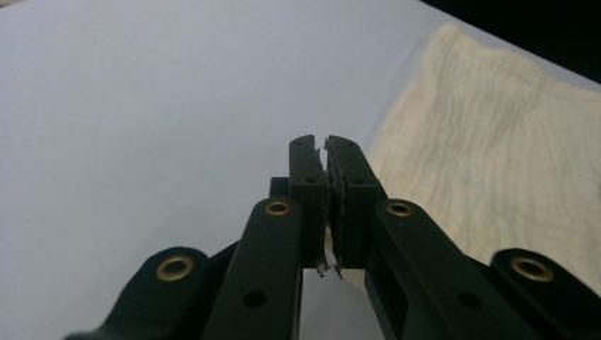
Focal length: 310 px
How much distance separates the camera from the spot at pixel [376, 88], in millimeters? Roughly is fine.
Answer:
234 millimetres
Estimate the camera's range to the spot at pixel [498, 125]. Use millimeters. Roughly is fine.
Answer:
225 millimetres
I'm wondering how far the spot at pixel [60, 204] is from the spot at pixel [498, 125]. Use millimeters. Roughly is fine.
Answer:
285 millimetres
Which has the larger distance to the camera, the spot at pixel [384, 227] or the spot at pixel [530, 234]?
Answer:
The spot at pixel [530, 234]
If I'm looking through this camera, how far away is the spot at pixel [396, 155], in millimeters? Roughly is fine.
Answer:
200 millimetres
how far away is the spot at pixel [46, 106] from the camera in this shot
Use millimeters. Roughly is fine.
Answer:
194 millimetres
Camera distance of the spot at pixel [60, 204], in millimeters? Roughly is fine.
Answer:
159 millimetres
